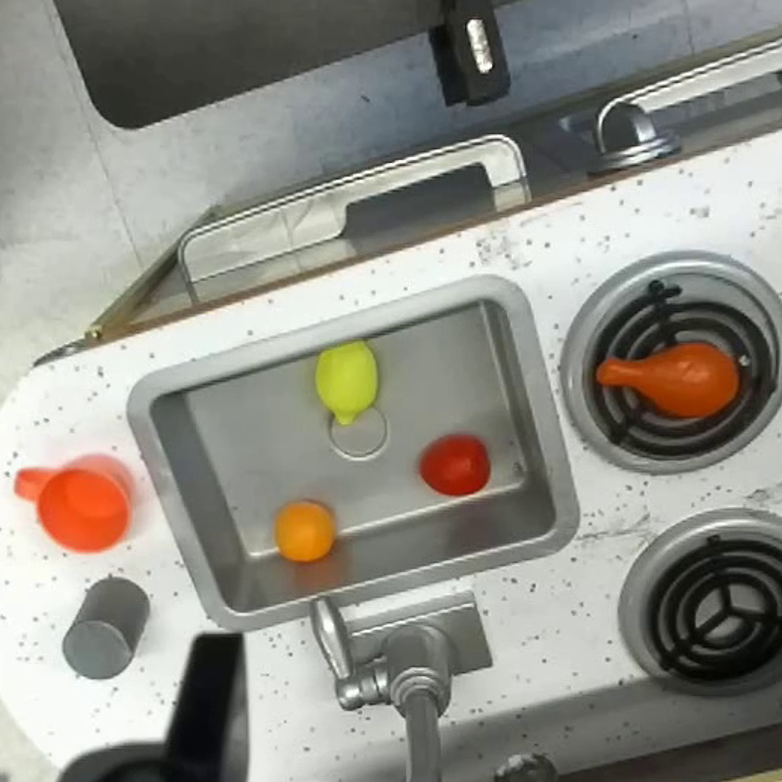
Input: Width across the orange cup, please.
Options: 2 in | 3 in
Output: 2 in
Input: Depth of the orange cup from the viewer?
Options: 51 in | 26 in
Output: 26 in
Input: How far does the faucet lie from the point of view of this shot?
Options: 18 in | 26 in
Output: 26 in
